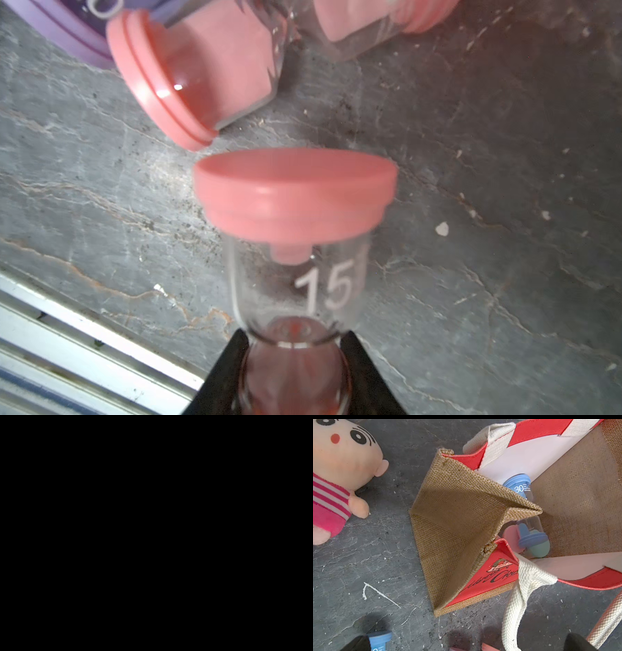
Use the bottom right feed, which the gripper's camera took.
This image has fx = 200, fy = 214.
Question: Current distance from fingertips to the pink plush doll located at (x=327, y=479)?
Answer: 0.297 meters.

